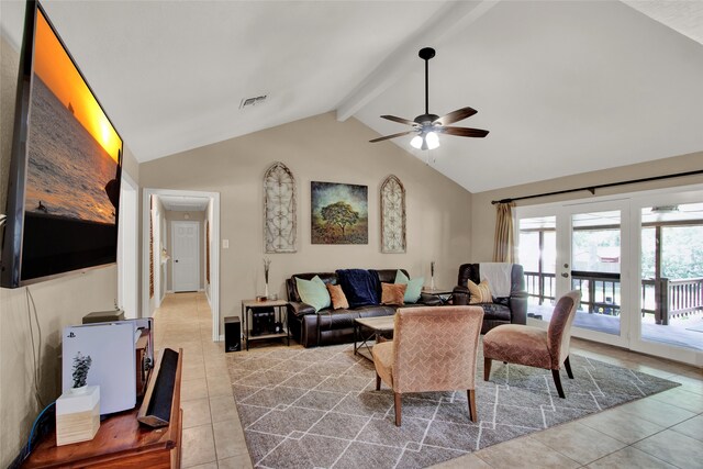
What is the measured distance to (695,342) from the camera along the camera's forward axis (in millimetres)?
3770

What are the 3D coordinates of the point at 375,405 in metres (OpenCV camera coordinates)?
(0.19, 1.38, 2.73)

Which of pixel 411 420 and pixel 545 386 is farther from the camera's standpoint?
pixel 545 386

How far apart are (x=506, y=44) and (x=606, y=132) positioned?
1.73 m

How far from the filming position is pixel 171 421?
55.0 inches

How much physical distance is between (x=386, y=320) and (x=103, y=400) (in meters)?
2.92

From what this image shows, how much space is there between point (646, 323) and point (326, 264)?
423cm

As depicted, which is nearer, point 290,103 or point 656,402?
point 656,402

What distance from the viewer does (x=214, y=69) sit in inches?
97.3

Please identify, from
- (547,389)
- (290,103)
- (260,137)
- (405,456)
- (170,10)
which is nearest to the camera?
(170,10)

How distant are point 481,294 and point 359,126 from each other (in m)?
3.31

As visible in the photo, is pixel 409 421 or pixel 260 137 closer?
pixel 409 421

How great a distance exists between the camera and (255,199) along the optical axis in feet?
16.0

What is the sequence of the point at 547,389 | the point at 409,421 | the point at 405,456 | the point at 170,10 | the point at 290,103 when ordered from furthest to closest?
the point at 290,103, the point at 547,389, the point at 409,421, the point at 405,456, the point at 170,10

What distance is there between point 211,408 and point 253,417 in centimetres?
42

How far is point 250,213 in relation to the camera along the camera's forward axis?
4848 millimetres

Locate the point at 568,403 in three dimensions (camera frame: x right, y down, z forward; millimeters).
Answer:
(1780, 1388, 2791)

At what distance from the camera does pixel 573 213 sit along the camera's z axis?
16.4 ft

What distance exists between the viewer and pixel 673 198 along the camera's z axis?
3.96m

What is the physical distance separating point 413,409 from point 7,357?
246 cm

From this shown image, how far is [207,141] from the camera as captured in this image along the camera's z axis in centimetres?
440

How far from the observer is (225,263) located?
4676mm

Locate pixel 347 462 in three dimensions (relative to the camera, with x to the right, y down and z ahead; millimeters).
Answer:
(-23, 1362, 2027)
